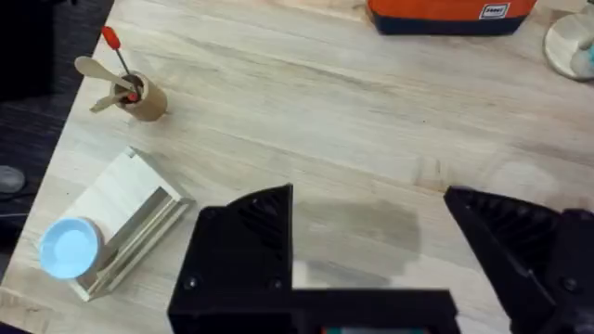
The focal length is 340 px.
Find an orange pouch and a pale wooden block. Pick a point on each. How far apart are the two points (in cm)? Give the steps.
Orange pouch: pixel (452, 14), depth ≈ 48.2 cm
Pale wooden block: pixel (125, 223), depth ≈ 45.5 cm
Offset across the image ≈ 53.9 cm
Depth offset = 48.2 − 45.5 = 2.7 cm
Straight-line distance = √(offset across the image² + depth offset²) = √(53.9² + 2.7²) = 54.0 cm
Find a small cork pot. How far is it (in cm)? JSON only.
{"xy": [140, 96], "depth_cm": 48.2}
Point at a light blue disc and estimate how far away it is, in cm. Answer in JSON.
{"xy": [70, 250], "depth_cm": 43.5}
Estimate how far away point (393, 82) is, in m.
0.517
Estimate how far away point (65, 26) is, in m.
1.541
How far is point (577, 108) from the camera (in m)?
0.488
